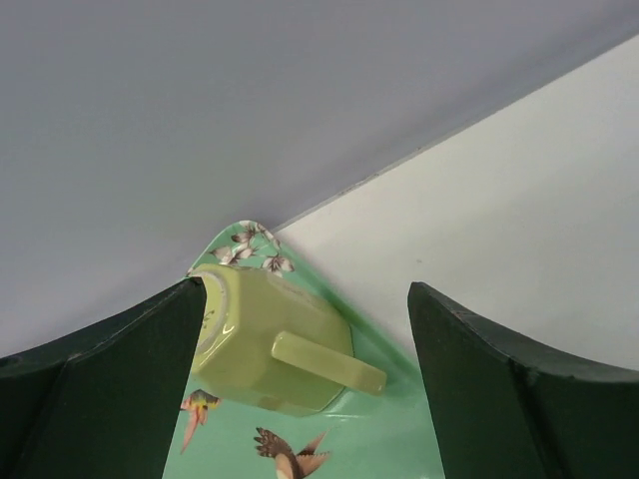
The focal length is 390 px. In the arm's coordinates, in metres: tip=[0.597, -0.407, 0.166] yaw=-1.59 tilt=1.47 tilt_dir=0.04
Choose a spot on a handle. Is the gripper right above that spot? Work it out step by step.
Handle: pixel (330, 361)
Spot straight below the gripper: (410, 371)
Gap right in the picture ~ -0.025 m
Gap up in the picture ~ -0.006 m, after correcting for the viewing angle (in raw pixels, the point is above the landing spot)
Picture right, in the arm's axes = (cos(yaw), sin(yaw)) = (cos(-1.59), sin(-1.59)) = (-0.019, -1.000)
Picture up, in the arm's axes = (-sin(yaw), cos(yaw)) = (1.000, -0.019)
Move = gap right * picture right + gap up * picture up = -0.025 * (-0.019, -1.000) + (-0.006) * (1.000, -0.019) = (-0.006, 0.025) m
Goal = tip + move = (0.597, -0.407) + (-0.006, 0.025) = (0.591, -0.382) m
Distance to move = sqrt((-0.006)**2 + 0.025**2) = 0.026 m
Lined up (within 0.02 m)? 0.026 >= 0.02, so no
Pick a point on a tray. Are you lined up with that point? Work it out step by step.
Tray: pixel (369, 444)
Spot straight below the gripper: (410, 371)
Gap right in the picture ~ -0.031 m
Gap up in the picture ~ -0.041 m
Picture right, in the arm's axes = (cos(yaw), sin(yaw)) = (cos(-1.59), sin(-1.59)) = (-0.019, -1.000)
Picture up, in the arm's axes = (-sin(yaw), cos(yaw)) = (1.000, -0.019)
Move = gap right * picture right + gap up * picture up = -0.031 * (-0.019, -1.000) + (-0.041) * (1.000, -0.019) = (-0.040, 0.032) m
Goal = tip + move = (0.597, -0.407) + (-0.040, 0.032) = (0.557, -0.375) m
Distance to move = sqrt((-0.040)**2 + 0.032**2) = 0.051 m
Lined up (within 0.02 m)? 0.051 >= 0.02, so no
